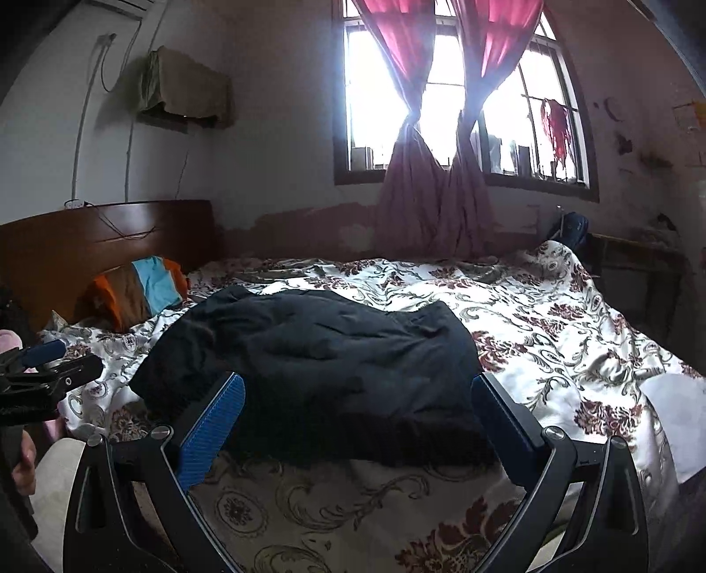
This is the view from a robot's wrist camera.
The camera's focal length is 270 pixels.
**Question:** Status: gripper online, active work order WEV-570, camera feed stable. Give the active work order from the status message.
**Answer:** WEV-570

**Question:** Find the distance between the spot at (492, 166) and the camera.
**Answer:** Approximately 4.4 feet

**Question:** I'd like the distance from the camera to the spot at (392, 87).
**Answer:** Approximately 4.2 feet

**Question:** How far is the garment at pixel (318, 353) from me, looking through this camera?
**Answer:** Approximately 1.1 feet

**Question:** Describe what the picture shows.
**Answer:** A dark piece of fabric lies on a bed with floral bedding in a room with a bright curtained window, with black and blue gripper jaws in the foreground.

**Question:** The spot at (323, 121) and the spot at (520, 321): which one is nearer to the camera?
**Answer:** The spot at (520, 321)

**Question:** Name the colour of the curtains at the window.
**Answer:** Pink

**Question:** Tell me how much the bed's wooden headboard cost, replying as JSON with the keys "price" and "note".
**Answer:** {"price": null, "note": "The photo doesn't show what the headboard cost, so I can't tell."}

